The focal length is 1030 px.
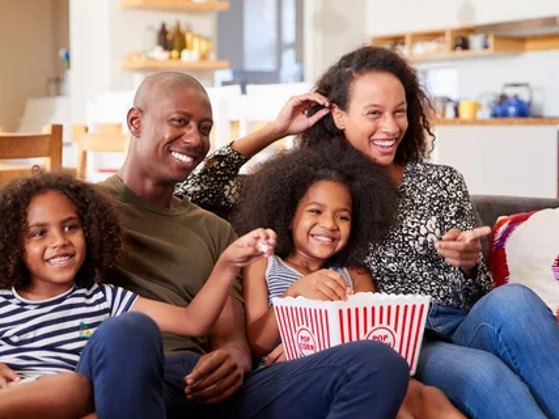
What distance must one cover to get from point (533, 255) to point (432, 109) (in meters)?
0.44

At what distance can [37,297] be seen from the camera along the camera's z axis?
1.93 metres

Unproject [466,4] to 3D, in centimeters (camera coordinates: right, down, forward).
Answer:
(158, -173, 872)

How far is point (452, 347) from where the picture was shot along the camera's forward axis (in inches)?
81.4

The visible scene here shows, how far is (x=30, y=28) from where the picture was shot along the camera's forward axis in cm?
1050

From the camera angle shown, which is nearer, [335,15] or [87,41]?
[87,41]

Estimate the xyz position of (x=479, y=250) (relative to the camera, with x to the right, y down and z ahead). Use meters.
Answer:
(0.42, 0.09, 2.18)

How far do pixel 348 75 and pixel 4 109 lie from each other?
8386 millimetres

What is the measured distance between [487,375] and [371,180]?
0.55 metres

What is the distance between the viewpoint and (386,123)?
2360 millimetres

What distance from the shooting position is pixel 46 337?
1.88 meters

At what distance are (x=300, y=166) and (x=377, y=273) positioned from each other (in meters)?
0.29

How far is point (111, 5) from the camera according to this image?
7500mm

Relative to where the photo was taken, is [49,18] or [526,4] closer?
[526,4]

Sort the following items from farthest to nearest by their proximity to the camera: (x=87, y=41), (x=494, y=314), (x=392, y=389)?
(x=87, y=41) > (x=494, y=314) > (x=392, y=389)

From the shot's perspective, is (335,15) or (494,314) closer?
(494,314)

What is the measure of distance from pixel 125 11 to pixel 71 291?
5.88 metres

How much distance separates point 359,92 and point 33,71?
28.3 ft

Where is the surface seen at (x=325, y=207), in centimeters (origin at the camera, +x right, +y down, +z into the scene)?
(10, 0, 218)

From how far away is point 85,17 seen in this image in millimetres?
7869

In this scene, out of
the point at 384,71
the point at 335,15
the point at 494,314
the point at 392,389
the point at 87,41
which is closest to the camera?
the point at 392,389

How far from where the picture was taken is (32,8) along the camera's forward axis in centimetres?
1053

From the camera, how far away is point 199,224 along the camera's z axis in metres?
2.24
